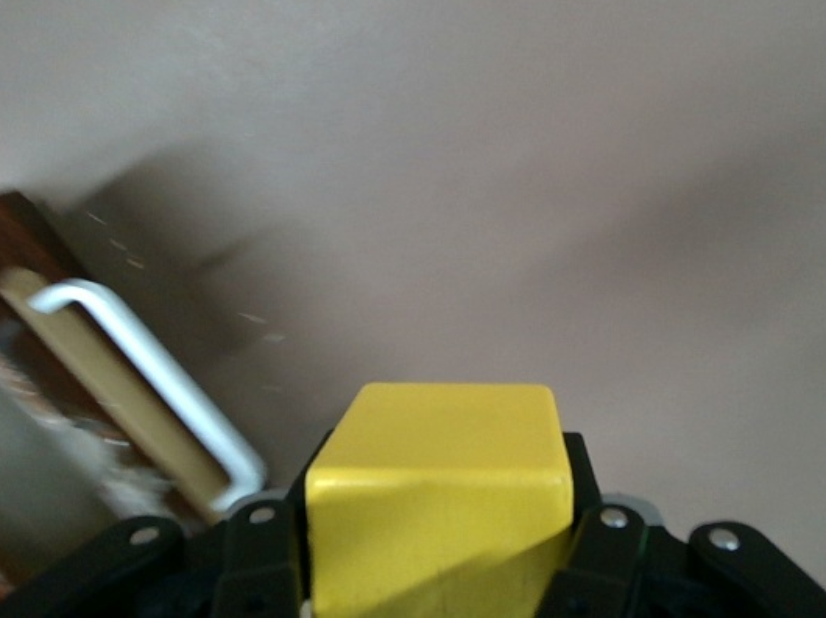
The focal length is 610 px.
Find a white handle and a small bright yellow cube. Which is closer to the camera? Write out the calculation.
White handle: at (162, 372), depth ≈ 34.2 cm
Small bright yellow cube: at (440, 486), depth ≈ 11.8 cm
Comparison: 11.8 < 34.2
Closer to the camera: small bright yellow cube
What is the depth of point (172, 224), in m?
0.478
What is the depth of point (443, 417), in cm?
14.7
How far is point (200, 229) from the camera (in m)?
0.480
